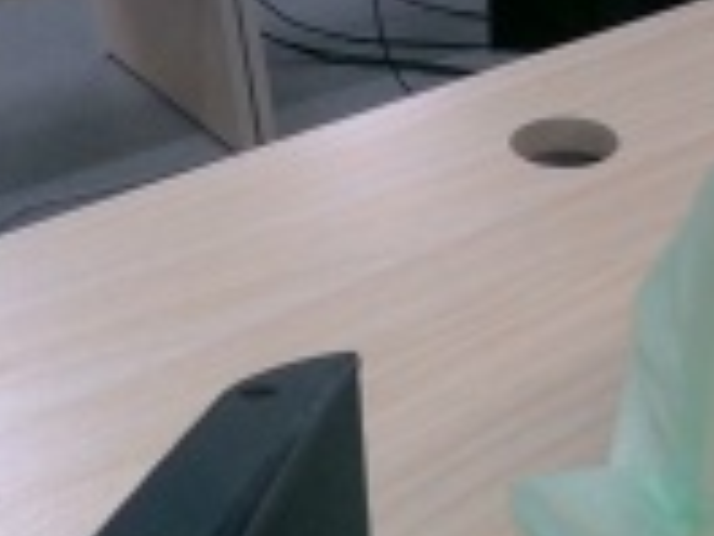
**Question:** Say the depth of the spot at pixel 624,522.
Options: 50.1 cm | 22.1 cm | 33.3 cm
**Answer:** 22.1 cm

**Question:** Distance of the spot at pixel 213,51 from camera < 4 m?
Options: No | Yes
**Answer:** Yes

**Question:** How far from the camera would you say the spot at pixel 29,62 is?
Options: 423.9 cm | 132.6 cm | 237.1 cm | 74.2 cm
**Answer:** 237.1 cm

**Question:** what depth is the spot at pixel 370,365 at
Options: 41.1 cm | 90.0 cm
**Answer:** 41.1 cm

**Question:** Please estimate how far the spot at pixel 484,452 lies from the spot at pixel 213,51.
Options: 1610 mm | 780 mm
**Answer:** 1610 mm

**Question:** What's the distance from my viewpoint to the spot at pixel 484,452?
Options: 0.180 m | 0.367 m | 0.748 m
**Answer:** 0.367 m

